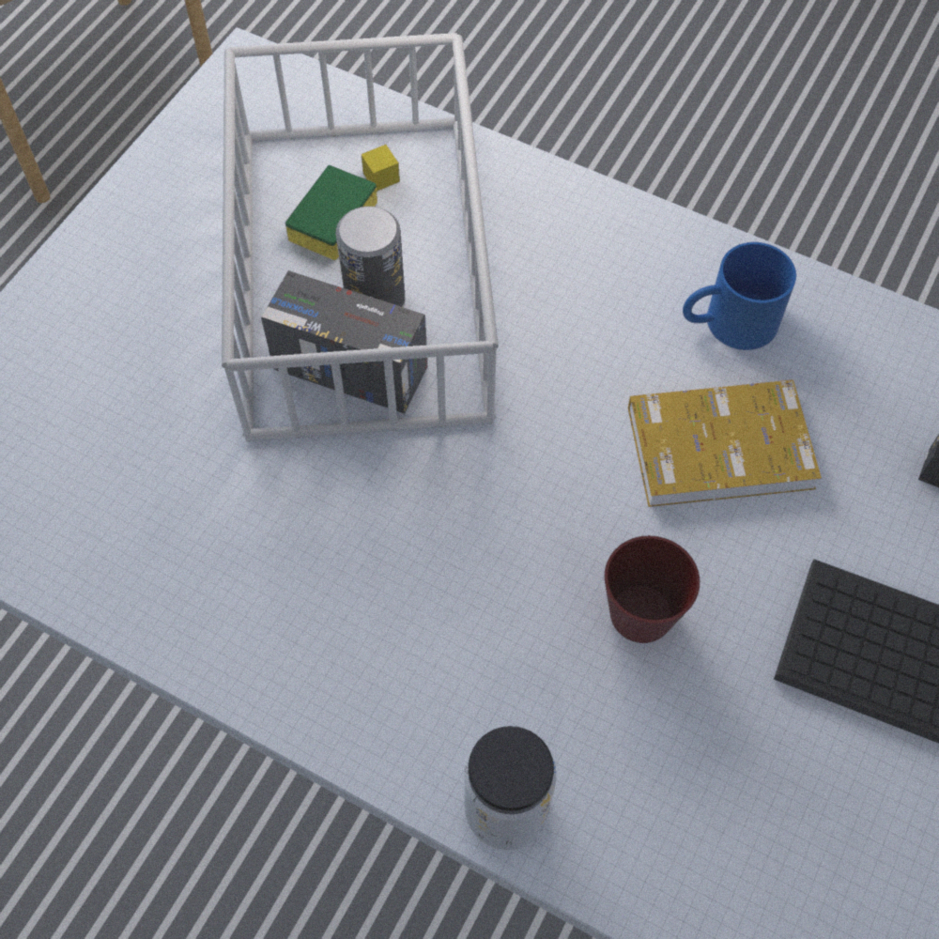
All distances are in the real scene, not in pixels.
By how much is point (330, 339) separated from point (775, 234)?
134.0cm

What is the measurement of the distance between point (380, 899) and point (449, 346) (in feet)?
3.050

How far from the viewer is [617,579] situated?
1.213m

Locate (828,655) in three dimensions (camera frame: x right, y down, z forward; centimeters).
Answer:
(33.4, 17.3, 119.5)

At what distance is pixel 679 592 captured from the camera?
120.6 cm

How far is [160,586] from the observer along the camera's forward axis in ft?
4.090

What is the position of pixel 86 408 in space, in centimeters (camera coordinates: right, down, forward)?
(-40.0, -6.3, 134.5)

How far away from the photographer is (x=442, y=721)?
1.181m

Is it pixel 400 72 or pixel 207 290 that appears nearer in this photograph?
pixel 207 290

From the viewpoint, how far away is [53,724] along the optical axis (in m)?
1.918

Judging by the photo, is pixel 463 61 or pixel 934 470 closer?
pixel 934 470

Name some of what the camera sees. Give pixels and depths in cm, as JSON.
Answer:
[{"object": "sponge", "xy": [328, 209], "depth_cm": 143.4}, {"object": "jar", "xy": [509, 787], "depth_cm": 102.1}]

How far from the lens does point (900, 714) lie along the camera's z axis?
1171mm

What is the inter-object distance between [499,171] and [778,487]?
19.97 inches

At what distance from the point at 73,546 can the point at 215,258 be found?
37.2cm

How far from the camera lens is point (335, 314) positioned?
1.288m

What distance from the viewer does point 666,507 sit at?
50.75 inches

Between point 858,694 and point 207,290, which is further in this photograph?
point 207,290
